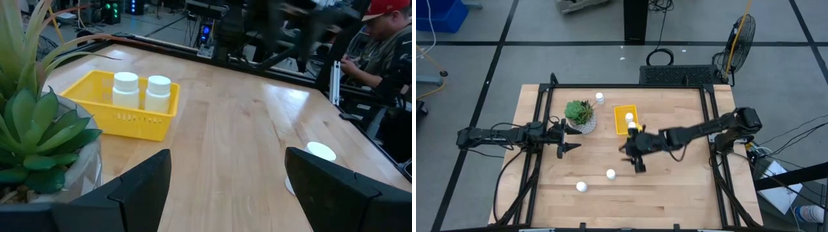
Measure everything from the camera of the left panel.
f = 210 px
From the fingertips, the distance to the basket seen at (142, 92) comes to 281mm.
